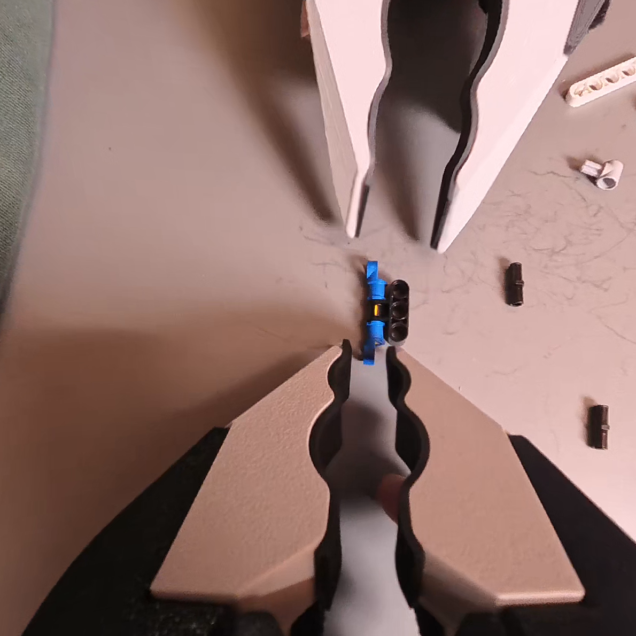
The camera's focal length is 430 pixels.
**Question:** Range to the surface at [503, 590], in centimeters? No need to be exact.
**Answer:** 5 centimeters.

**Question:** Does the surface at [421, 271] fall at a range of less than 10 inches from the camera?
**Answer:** Yes.

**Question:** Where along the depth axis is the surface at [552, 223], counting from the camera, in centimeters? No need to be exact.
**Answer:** 17 centimeters.

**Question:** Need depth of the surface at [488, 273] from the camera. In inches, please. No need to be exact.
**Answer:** 6 inches.

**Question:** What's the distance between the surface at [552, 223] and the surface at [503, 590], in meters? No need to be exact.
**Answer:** 0.15 meters.

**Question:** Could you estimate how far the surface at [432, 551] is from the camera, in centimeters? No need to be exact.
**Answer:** 6 centimeters.

